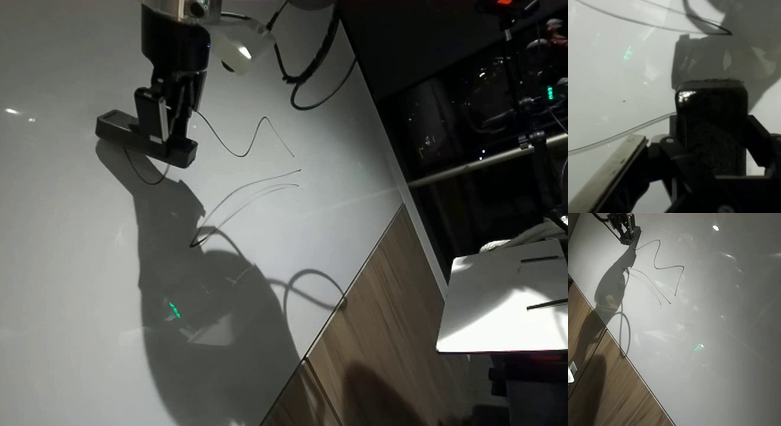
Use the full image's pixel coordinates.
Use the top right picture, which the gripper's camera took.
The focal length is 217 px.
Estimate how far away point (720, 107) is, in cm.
14.8
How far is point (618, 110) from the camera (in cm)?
27.8
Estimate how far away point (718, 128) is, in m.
0.150
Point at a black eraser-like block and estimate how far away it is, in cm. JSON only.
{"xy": [711, 103], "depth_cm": 14.8}
